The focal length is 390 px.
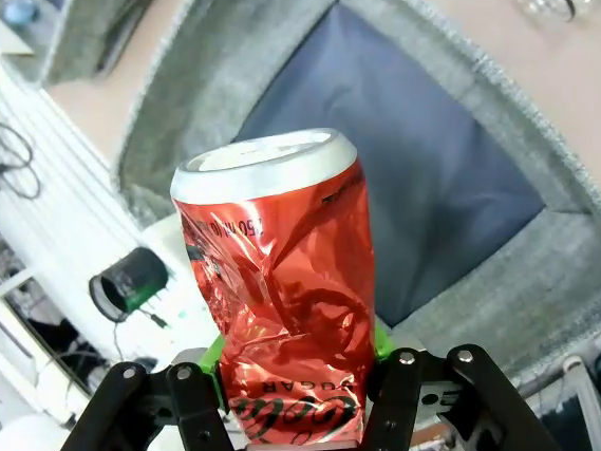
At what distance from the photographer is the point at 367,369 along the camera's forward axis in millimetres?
109

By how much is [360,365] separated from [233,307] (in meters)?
0.04

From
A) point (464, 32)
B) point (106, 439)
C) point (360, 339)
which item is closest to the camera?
point (106, 439)

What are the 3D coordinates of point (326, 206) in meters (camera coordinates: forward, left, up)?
(0.098, -0.007, 0.005)

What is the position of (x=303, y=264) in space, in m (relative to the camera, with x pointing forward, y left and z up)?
(0.097, -0.001, -0.010)

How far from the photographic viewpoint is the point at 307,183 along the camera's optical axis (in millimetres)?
93

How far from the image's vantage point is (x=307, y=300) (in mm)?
100

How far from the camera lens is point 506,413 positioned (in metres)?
0.08

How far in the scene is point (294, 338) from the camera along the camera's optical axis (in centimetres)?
10.3

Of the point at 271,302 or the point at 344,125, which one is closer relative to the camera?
the point at 271,302

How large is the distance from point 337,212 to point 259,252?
23 mm

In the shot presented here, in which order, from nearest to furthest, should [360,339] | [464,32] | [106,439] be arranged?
[106,439] → [360,339] → [464,32]

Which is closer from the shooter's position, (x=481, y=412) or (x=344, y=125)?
(x=481, y=412)

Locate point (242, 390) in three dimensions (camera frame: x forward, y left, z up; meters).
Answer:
(0.105, 0.017, -0.048)

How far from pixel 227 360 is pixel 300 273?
3.7 cm

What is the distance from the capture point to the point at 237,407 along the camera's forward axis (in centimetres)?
10.6

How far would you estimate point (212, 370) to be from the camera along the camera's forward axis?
4.25 inches

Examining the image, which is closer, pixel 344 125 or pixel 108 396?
pixel 108 396

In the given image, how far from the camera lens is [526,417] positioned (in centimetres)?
7.7

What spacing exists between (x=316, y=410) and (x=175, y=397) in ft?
0.13

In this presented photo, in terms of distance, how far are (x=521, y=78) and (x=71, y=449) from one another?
287mm

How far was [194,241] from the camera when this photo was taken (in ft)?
0.35
